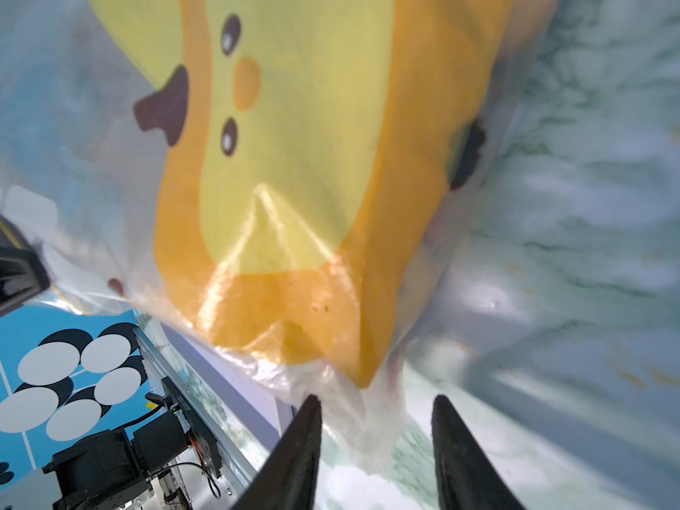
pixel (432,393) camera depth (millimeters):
106
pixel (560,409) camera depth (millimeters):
76
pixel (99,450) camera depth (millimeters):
416
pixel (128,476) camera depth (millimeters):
416
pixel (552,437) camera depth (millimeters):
79
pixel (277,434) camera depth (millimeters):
216
